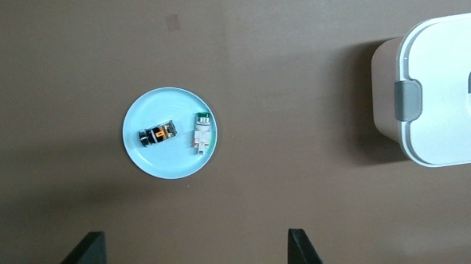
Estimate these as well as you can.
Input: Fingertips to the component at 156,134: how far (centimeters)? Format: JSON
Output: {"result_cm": 44.1}
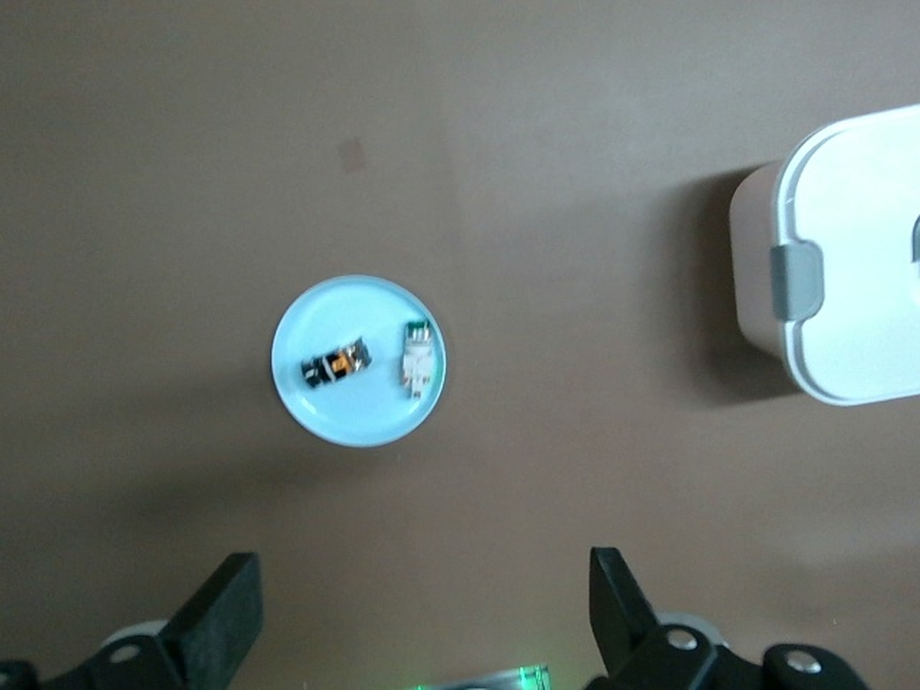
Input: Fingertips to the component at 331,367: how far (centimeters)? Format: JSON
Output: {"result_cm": 43.8}
